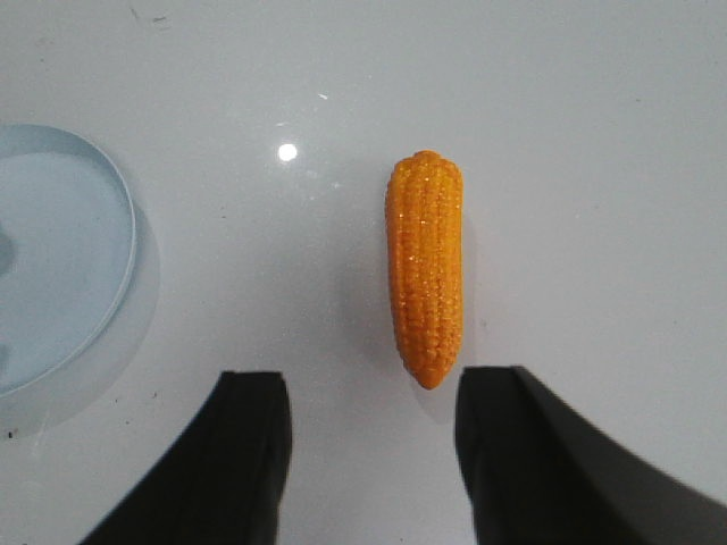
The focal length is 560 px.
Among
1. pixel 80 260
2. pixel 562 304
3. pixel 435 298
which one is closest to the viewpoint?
pixel 435 298

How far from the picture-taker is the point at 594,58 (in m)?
0.390

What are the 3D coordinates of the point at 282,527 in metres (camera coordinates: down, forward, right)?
(0.146, 0.306, -0.042)

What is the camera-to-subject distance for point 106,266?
365 mm

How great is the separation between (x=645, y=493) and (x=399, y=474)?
10.01 inches

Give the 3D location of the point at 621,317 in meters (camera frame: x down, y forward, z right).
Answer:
(0.034, 0.331, 0.154)

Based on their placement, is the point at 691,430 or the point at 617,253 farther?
the point at 617,253

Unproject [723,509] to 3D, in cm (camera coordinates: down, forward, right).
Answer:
(3.2, 7.1, 4.6)

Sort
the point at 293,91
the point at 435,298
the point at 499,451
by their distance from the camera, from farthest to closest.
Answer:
the point at 293,91
the point at 435,298
the point at 499,451

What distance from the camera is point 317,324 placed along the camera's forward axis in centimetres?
34.3

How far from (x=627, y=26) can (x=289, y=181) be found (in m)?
0.261

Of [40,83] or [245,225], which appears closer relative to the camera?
[245,225]

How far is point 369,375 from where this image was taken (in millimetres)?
330

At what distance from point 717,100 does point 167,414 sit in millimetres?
403

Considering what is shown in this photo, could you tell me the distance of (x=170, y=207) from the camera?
1.234 feet

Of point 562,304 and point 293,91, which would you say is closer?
point 562,304

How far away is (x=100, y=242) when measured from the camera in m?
0.371

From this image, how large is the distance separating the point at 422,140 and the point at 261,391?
0.987 feet

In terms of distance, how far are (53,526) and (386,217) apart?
25.6 centimetres

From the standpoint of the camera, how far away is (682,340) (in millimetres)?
324

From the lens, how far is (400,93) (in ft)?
1.286

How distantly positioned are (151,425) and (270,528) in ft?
0.869

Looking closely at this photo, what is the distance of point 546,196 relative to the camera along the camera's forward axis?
0.359 meters
